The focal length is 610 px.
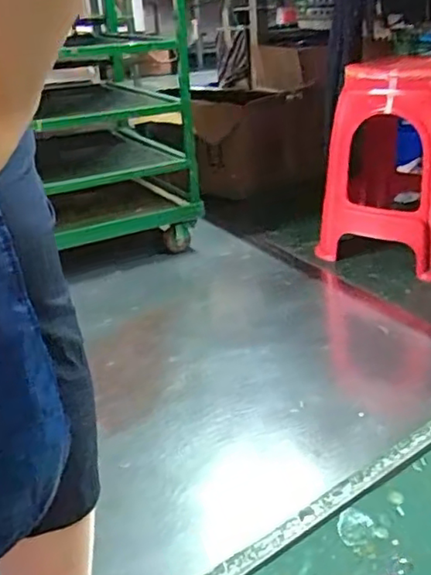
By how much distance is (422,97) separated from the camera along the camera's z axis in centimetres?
134.9

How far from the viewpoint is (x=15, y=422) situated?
38.3cm

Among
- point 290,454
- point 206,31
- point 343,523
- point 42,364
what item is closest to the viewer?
point 42,364

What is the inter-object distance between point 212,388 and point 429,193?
71.9 centimetres

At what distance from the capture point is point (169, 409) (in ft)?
3.44

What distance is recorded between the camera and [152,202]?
1732 mm

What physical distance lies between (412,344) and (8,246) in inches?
43.53

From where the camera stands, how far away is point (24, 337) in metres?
0.37

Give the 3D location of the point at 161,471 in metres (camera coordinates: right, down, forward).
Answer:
(-0.082, 0.283, 0.949)

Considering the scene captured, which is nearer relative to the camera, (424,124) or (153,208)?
(424,124)

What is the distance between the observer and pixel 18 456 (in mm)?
395

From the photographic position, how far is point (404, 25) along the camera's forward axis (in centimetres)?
189.5

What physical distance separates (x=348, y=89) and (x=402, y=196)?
653 mm

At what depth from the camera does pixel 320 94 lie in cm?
201.4

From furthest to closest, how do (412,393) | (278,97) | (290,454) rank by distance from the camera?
(278,97)
(412,393)
(290,454)

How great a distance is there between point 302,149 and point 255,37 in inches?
28.34

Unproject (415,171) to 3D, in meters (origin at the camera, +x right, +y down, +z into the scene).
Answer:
(0.638, -0.370, 1.872)

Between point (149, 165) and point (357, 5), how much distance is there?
2.319 ft

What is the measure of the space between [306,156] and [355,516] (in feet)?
5.24

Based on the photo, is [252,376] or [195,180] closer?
[252,376]

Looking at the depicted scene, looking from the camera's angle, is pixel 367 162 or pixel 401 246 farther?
pixel 367 162

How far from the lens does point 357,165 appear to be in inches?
71.09

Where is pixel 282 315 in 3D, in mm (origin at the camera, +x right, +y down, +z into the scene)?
(158, 64, 1403)
